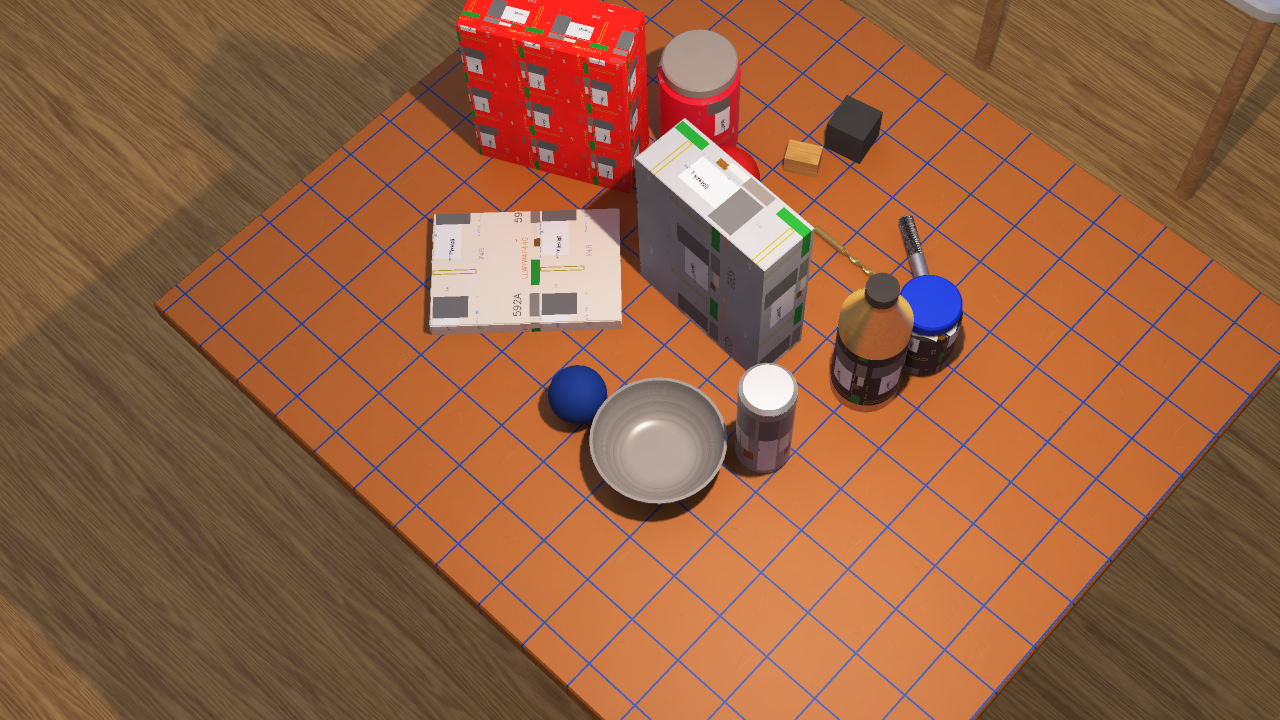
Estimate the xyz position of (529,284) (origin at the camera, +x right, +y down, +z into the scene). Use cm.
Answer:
(-11.0, -7.5, 172.7)

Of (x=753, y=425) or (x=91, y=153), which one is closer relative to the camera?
(x=753, y=425)

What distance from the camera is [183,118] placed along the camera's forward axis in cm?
276.9

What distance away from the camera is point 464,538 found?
162.5 cm

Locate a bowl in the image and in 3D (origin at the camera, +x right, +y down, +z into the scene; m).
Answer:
(658, 440), at (0.018, 0.077, 1.661)

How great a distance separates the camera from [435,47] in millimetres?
2821

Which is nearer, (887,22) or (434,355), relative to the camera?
(434,355)

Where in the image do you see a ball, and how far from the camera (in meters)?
(577,394), 1.630 meters

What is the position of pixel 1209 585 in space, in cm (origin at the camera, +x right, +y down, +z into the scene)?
(77.8, 30.8, 237.2)

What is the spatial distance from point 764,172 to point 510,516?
45.6 centimetres

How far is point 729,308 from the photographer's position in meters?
1.623

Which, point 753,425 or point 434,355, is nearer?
point 753,425

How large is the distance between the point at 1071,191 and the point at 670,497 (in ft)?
1.763

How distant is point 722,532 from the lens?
5.319 feet

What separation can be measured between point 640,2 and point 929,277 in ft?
1.638

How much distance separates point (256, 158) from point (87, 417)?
491 mm

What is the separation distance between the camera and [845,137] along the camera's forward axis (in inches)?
69.98

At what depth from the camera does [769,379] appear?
5.062 feet

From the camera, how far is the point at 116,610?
2396mm
